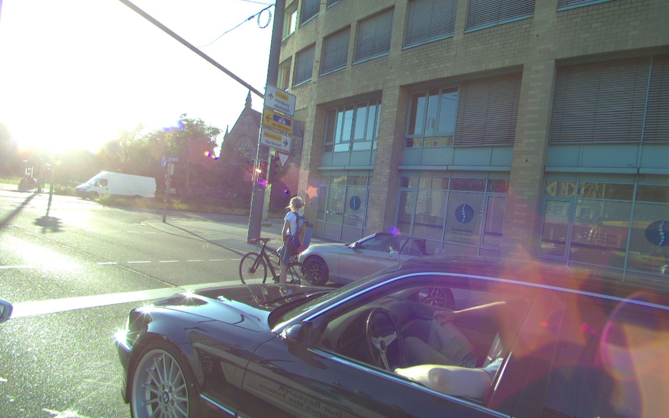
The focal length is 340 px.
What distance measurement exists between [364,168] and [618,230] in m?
9.42

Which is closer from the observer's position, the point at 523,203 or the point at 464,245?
the point at 523,203

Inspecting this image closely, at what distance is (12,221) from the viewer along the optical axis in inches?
444

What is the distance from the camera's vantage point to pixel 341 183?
19.3 m

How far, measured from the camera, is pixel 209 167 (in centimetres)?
6180

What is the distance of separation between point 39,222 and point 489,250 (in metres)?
15.9

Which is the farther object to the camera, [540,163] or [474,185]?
[474,185]

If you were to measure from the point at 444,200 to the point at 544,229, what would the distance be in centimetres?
353

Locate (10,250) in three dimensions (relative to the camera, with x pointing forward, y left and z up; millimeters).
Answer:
(7007, 6637, -622)

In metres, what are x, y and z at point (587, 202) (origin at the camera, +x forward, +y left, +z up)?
(10.60, -7.77, 0.46)

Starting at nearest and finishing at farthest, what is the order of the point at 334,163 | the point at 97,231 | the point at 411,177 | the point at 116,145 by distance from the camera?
the point at 97,231 → the point at 411,177 → the point at 334,163 → the point at 116,145

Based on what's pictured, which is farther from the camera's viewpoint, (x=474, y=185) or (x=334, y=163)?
(x=334, y=163)

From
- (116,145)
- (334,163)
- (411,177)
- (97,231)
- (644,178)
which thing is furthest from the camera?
(116,145)

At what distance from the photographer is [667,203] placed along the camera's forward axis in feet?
38.4

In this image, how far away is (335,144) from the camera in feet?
59.4

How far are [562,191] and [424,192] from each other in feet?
17.2

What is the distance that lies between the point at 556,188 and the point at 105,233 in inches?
637

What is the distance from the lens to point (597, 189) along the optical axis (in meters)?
11.8

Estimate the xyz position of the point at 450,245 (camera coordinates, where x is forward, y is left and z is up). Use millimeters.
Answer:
(13116, -4371, -995)

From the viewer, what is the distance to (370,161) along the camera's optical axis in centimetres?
1606

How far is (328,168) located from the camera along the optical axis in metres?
17.9

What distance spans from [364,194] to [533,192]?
24.2 ft

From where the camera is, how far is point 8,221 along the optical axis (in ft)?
36.8
